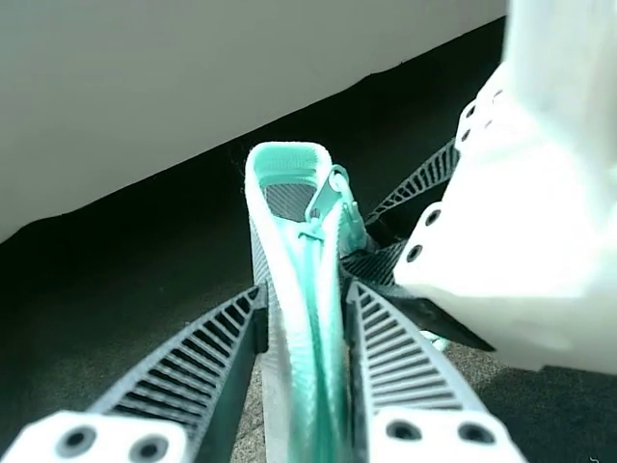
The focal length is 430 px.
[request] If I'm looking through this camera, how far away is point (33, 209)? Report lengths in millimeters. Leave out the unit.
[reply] 457
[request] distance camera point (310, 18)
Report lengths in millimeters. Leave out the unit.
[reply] 434
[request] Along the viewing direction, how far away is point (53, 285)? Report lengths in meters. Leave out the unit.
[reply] 0.42
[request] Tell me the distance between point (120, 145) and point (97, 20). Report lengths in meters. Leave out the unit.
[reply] 0.12
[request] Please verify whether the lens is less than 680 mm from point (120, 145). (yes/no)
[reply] yes
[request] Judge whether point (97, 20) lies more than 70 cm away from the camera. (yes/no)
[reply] no
